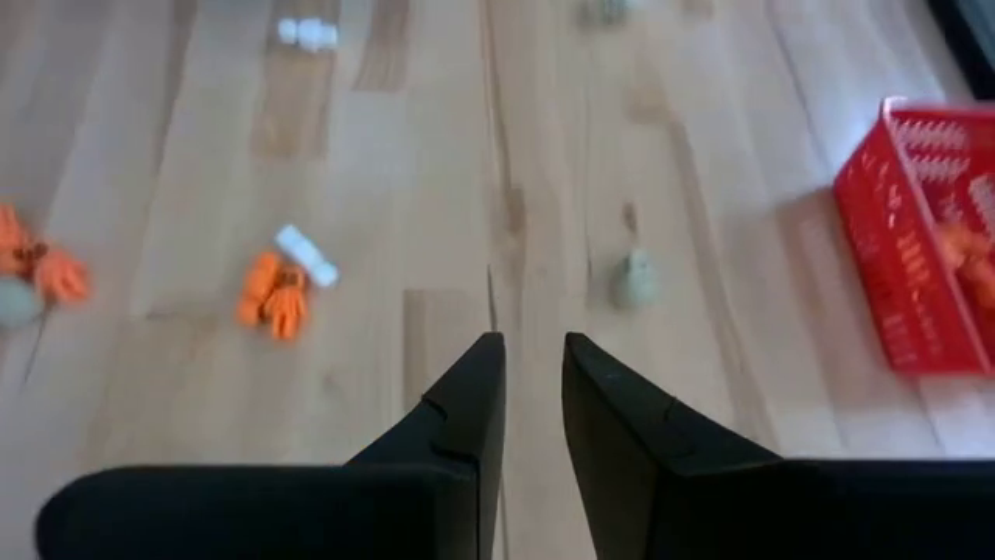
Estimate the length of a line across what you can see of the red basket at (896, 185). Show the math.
True size ≈ 14.4 cm
Edges: (914, 105), (914, 374)
Apparent size = 374 - 105 = 269 px
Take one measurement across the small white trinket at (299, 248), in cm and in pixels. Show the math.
True size ≈ 3.6 cm
Edges: (281, 229), (333, 283)
Apparent size = √((333 - 281)² + (283 - 229)²) = 75 px
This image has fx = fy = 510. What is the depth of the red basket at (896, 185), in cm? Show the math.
Distance = focal length · true size / apparent size = 510 · 14.4 / 269 = 27.3 cm
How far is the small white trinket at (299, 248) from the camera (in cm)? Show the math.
Distance = focal length · true size / apparent size = 510 · 3.6 / 75 = 24.5 cm
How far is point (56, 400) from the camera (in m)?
0.221
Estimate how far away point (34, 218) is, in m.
0.251
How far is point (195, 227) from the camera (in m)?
0.259
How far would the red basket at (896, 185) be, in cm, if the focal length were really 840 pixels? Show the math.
Distance = focal length · true size / apparent size = 840 · 14.4 / 269 = 45.0 cm
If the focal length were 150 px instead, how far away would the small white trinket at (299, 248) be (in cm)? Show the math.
Distance = focal length · true size / apparent size = 150 · 3.6 / 75 = 7.2 cm
